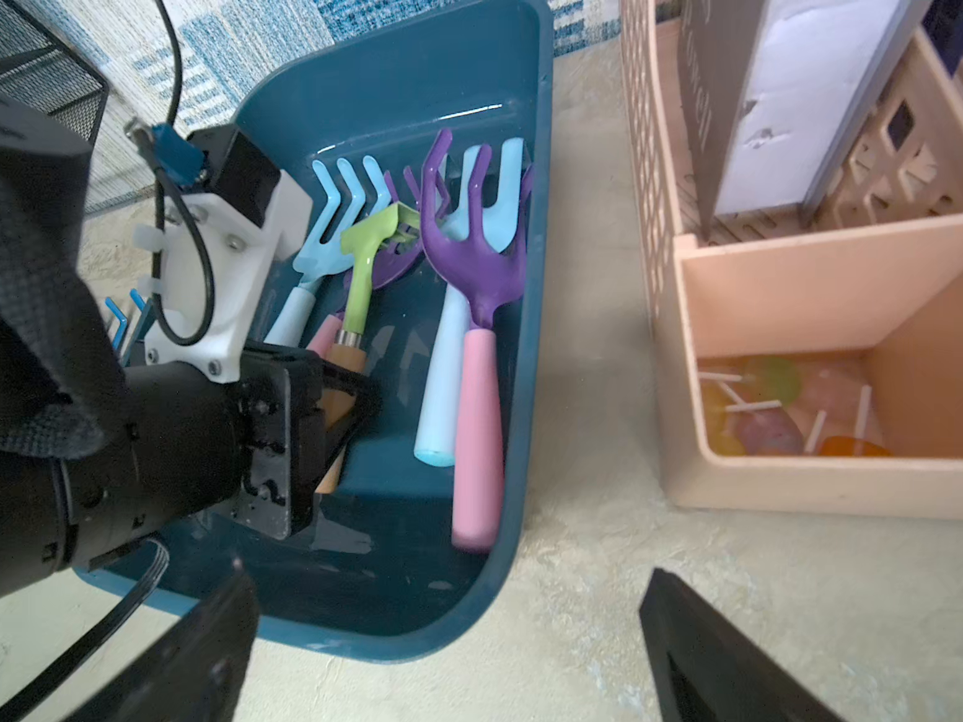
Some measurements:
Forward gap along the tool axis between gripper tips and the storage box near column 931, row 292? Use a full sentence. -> The forward offset of the storage box near column 931, row 292 from the gripper's fingertips along the gripper's pointing direction is 2.9 in.
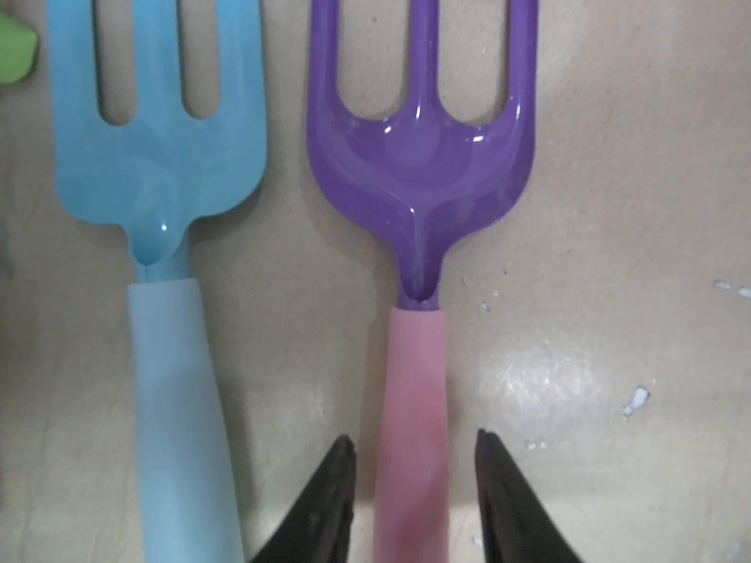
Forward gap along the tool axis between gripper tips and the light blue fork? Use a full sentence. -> The forward offset of the light blue fork from the gripper's fingertips along the gripper's pointing direction is 1.3 in.
